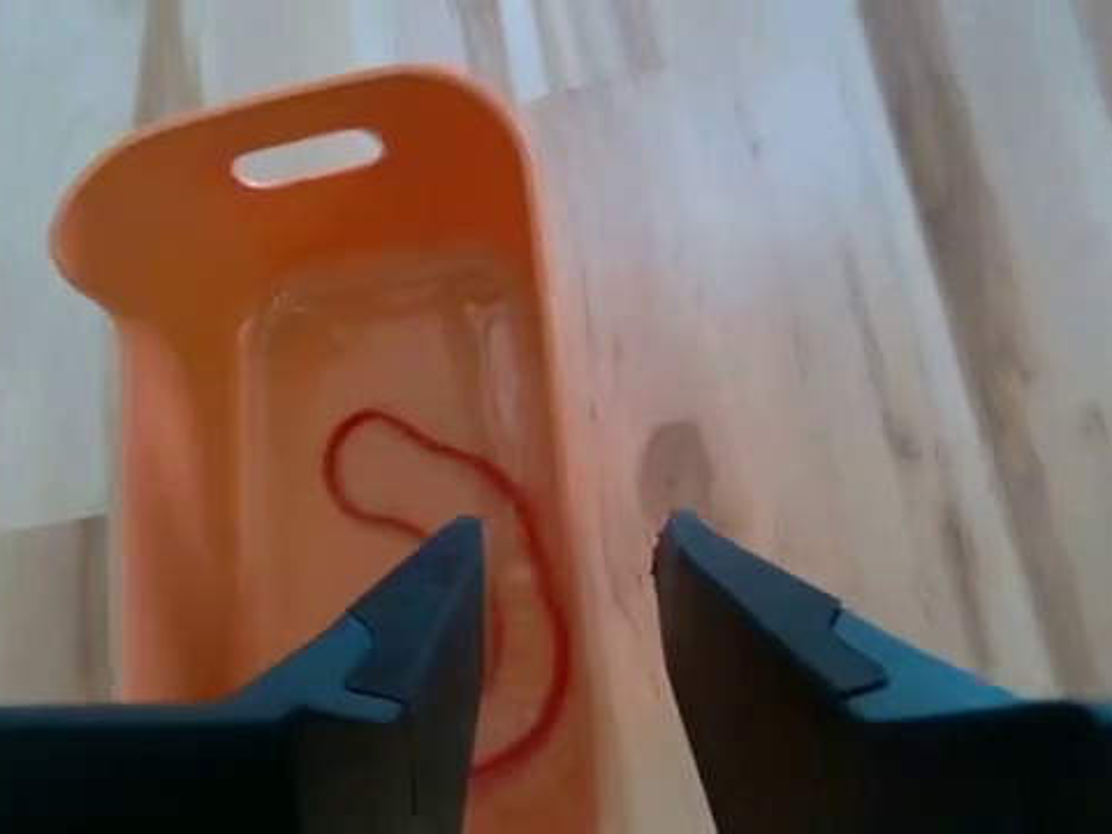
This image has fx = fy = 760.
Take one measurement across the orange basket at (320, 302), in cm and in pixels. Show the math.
Actual size ≈ 9.8 cm
Edge pixels: (122, 505), (557, 439)
Size in pixels = √((557 - 122)² + (505 - 439)²) = 440 px
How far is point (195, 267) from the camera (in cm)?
17.9
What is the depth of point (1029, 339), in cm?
16.2
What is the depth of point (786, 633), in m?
0.069
